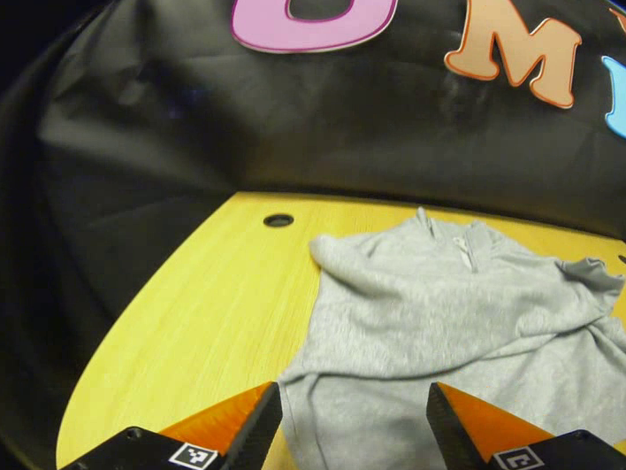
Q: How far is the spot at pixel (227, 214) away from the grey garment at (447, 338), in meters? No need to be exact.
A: Approx. 0.44 m
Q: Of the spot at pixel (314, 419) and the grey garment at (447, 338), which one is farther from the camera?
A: The grey garment at (447, 338)
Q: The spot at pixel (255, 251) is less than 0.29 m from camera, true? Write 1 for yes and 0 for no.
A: 0
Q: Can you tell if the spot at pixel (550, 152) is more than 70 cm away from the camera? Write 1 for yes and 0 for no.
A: 0
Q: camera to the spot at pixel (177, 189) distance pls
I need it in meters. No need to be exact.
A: Approx. 0.56 m
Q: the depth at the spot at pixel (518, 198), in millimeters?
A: Approx. 504 mm
